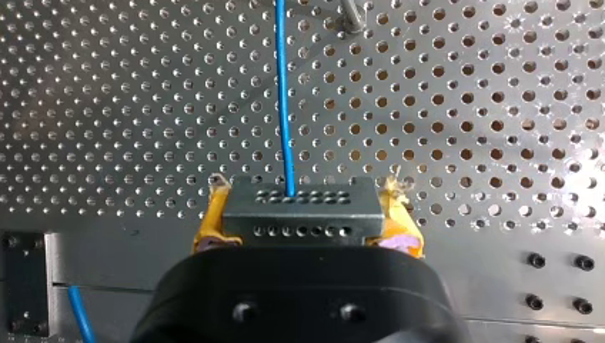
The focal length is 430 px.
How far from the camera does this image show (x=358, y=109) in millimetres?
326

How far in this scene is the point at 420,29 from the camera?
0.314m

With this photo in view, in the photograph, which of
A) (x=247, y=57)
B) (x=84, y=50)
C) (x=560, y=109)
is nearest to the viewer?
(x=560, y=109)

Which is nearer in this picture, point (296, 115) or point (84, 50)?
point (296, 115)

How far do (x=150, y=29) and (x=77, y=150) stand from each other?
4.95 inches

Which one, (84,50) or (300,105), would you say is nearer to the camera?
(300,105)

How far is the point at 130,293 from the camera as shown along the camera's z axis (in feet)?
1.262

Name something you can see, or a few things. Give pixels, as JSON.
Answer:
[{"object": "blue cable", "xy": [284, 92]}, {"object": "dark connector", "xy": [298, 210]}]

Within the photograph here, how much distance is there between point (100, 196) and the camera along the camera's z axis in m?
0.384

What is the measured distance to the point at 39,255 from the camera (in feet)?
1.302

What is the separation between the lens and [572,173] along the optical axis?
0.970 feet

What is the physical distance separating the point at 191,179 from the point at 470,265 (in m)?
0.231

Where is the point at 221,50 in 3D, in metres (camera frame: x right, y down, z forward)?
(-0.068, -0.109, 0.354)

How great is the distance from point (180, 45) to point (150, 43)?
29 millimetres

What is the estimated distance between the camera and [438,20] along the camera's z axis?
1.025 feet

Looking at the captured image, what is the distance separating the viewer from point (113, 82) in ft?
1.230

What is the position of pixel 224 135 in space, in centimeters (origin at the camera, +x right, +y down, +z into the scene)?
(-6.5, -4.0, 35.1)

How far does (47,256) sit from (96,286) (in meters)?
0.053
